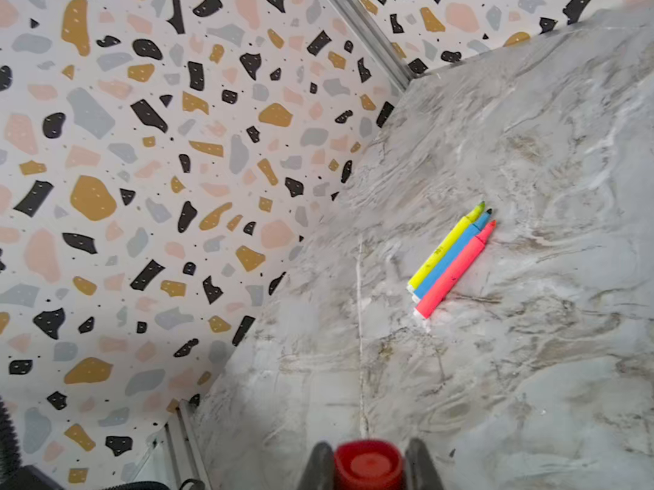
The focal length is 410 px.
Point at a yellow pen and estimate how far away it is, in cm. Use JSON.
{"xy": [469, 220], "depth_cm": 44.6}
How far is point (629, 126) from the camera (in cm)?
38.4
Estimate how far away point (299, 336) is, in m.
0.573
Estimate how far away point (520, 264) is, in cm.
37.8
